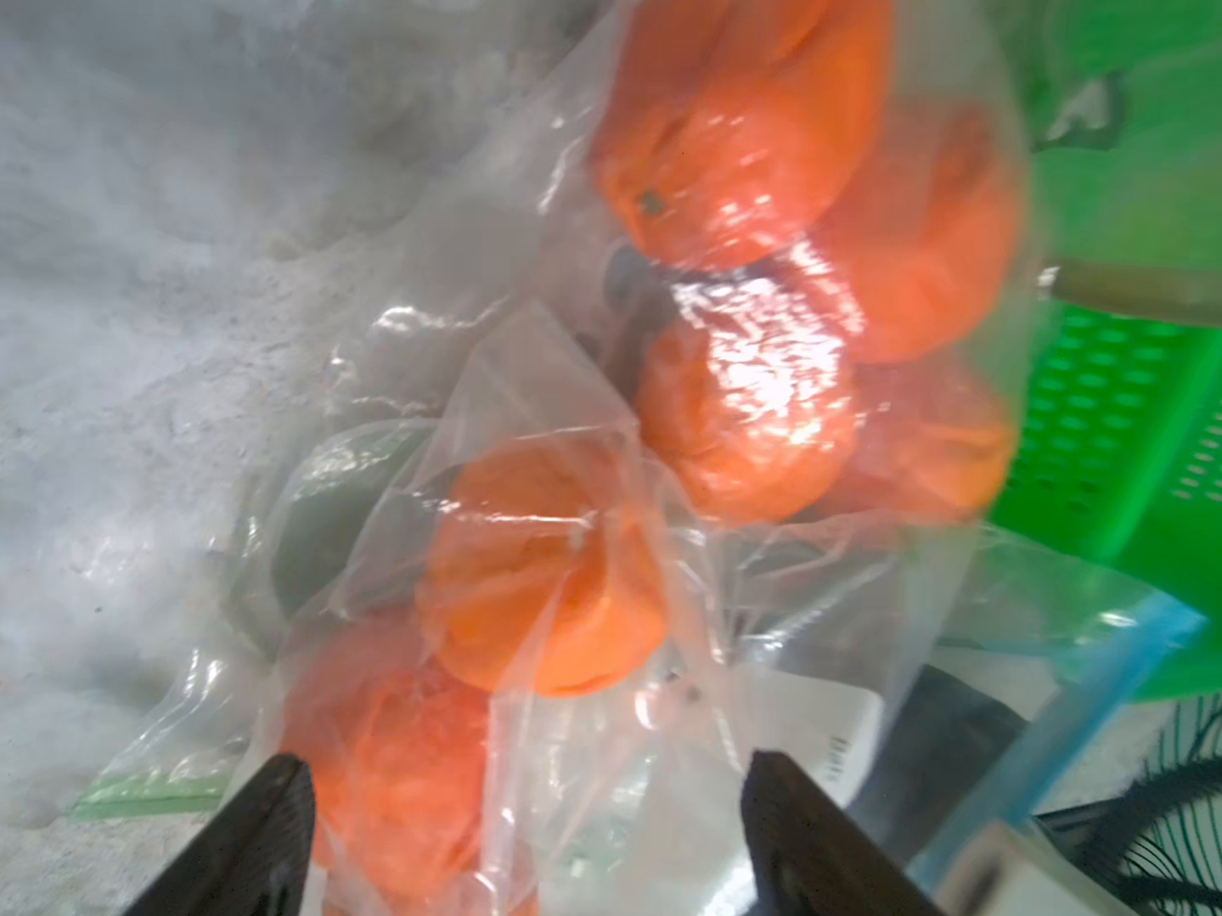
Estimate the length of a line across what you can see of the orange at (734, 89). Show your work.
Real size ~ 6.6 cm
Edge pixels: (622, 55), (877, 134)
Size in the image = sqrt((877 - 622)**2 + (134 - 55)**2) = 267 px
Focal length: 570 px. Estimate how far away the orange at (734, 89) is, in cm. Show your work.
Depth = focal length * real size / size in the image = 570 * 6.6 / 267 = 14.1 cm
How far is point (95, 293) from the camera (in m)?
0.15
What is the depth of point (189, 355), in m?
0.16
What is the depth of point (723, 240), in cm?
14.8
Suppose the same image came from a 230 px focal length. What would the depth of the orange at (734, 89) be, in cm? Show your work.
Depth = focal length * real size / size in the image = 230 * 6.6 / 267 = 5.7 cm
